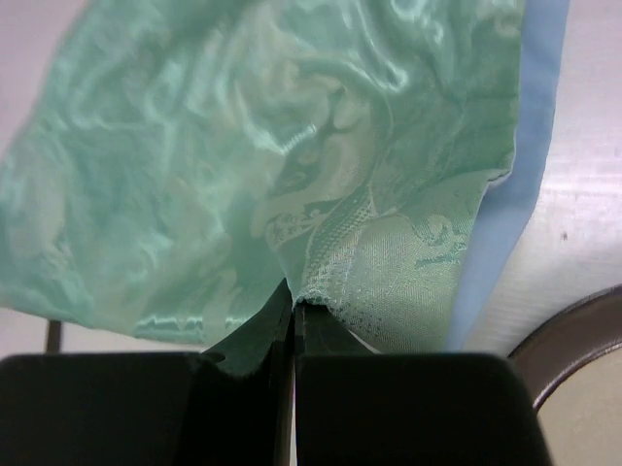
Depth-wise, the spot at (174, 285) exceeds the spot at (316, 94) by 44 millimetres.
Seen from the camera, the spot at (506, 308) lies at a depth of 199 millimetres.
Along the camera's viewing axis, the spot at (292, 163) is 279 millimetres out.
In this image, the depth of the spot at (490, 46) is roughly 223 millimetres.
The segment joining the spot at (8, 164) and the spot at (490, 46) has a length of 481 millimetres.
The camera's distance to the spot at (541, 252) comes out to 201 millimetres.
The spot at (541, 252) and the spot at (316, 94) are 176 millimetres apart.
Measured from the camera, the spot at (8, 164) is 418 millimetres away.
